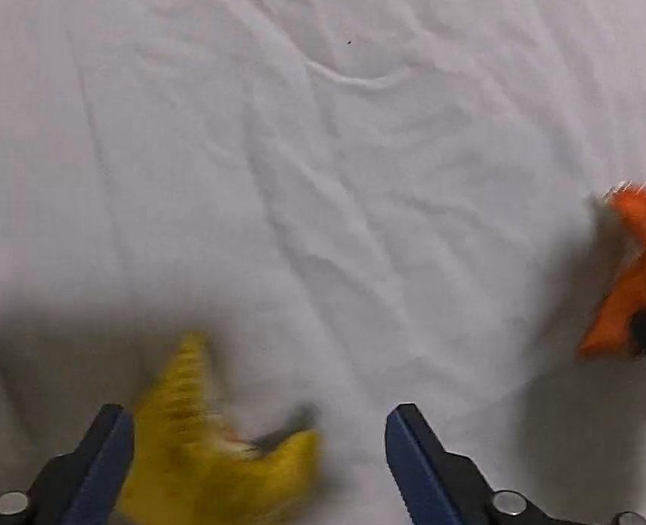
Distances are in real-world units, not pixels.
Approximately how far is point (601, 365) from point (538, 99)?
13.0 cm

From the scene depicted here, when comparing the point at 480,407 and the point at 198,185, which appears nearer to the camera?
the point at 198,185

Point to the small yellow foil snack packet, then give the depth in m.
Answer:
[209,468], 0.133 m

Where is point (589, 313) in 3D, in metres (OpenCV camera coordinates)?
(0.126, 0.021, 0.190)

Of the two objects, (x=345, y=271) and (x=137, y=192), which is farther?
(x=345, y=271)

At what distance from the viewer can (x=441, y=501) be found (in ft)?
0.24

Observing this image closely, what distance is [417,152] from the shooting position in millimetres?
157

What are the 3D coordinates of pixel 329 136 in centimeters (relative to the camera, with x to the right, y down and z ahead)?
(0.3, -4.1, 14.9)

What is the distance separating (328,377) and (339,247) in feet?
0.15

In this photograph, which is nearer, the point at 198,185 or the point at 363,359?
the point at 198,185

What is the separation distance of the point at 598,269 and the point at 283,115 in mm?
156

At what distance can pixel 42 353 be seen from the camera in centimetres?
13.0

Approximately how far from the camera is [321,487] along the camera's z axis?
0.538ft

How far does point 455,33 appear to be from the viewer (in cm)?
15.5

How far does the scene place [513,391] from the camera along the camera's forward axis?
183mm

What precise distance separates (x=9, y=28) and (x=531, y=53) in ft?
0.65

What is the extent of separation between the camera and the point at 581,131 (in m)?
0.18

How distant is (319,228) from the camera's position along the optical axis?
5.99 inches
